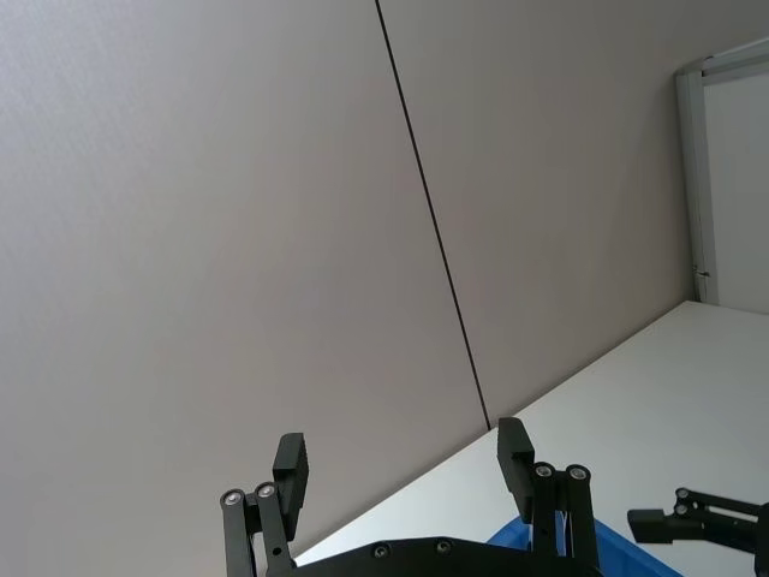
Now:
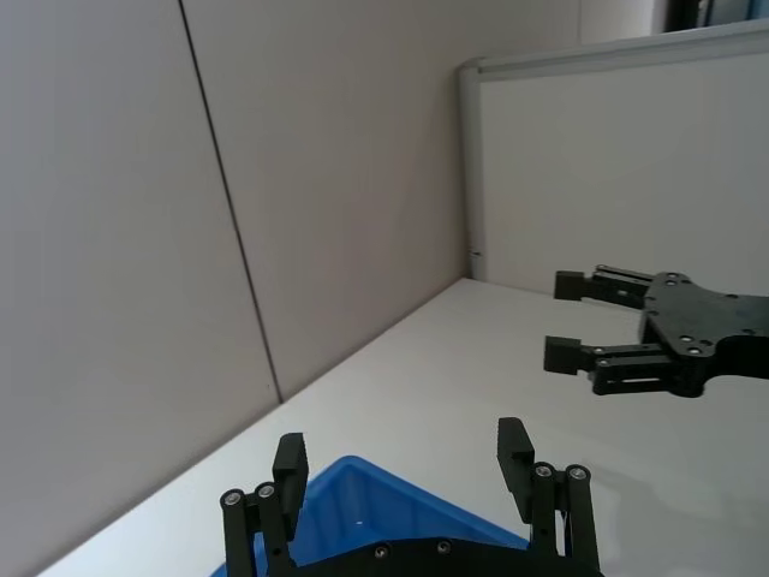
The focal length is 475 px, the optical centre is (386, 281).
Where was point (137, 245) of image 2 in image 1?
[369, 293]
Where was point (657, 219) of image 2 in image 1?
out of view
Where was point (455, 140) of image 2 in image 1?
[673, 152]
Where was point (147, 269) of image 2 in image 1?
[376, 312]
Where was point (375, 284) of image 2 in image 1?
[583, 313]
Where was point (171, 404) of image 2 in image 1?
[396, 425]
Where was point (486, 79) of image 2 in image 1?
[711, 82]
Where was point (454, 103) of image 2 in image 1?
[671, 113]
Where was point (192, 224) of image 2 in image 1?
[411, 271]
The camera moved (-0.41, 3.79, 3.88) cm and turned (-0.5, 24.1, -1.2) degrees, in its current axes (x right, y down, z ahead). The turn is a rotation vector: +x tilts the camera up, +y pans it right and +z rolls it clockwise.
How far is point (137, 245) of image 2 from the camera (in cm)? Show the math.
Same point in image 1: (369, 293)
Lens distortion: small
Corrected for the turn = (369, 293) rotated by (0.5, -24.1, 1.2) degrees = (153, 287)
Parallax in y = 287 - 245 = 42 px
Pixels from centre = 287 - 281 = 6 px
Depth = (focal length · move down - pixels from centre · move ahead) / parallax = (475 · 3.79 - 6 · 3.88) / 42 = (1800.25 - 23.28) / 42 = 1776.97 / 42 = 42.3 cm
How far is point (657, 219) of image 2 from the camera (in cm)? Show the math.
Same point in image 1: out of view, so can't triangulate
Estimated depth ≈ 63.6 cm
